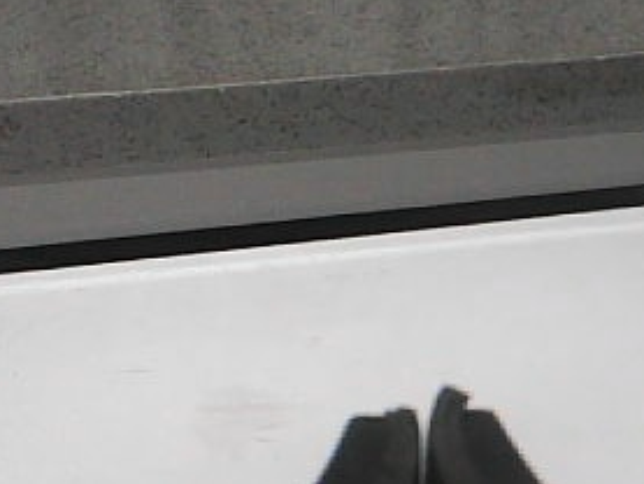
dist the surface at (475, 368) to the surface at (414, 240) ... 108 mm.
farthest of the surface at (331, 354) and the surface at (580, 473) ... The surface at (331, 354).
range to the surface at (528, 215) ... 629 mm.
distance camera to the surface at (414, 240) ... 604 mm.
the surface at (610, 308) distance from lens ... 547 mm.
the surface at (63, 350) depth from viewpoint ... 541 mm.
